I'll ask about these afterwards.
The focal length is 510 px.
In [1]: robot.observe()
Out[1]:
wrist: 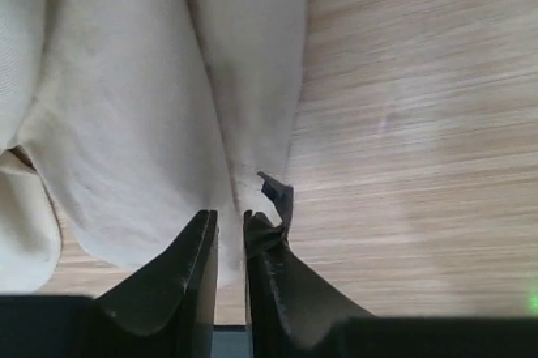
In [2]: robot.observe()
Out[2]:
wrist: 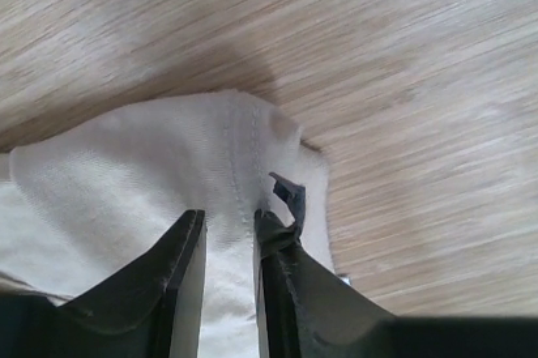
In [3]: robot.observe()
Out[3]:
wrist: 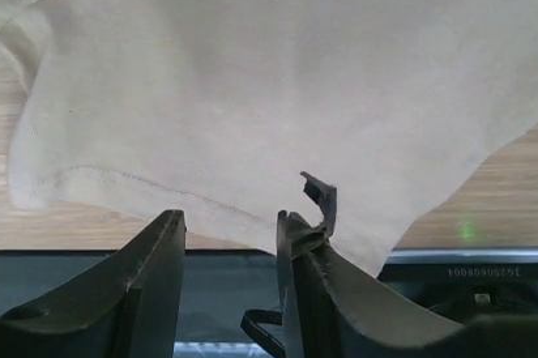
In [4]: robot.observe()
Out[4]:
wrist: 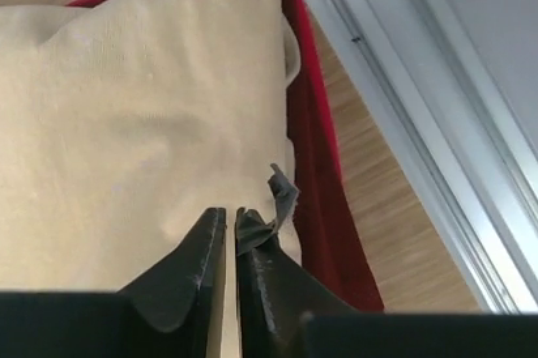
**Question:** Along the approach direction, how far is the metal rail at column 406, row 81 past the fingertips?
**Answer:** 11.6 centimetres.

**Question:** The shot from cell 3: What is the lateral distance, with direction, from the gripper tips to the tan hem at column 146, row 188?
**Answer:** Roughly 3.9 centimetres left.

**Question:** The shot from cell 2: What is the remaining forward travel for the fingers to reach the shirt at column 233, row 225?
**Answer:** Close to 0.9 centimetres.

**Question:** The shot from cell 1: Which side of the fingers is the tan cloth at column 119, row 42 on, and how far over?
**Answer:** 2.9 centimetres left.

